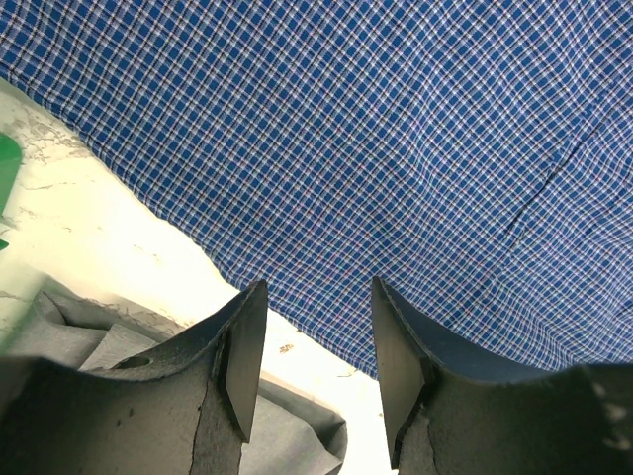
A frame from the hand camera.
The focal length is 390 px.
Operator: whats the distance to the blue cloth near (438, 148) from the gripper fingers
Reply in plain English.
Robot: Right now, the blue cloth is 11.2 centimeters from the gripper tips.
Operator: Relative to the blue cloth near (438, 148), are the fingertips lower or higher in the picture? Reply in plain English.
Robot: In the picture, the fingertips appear lower than the blue cloth near (438, 148).
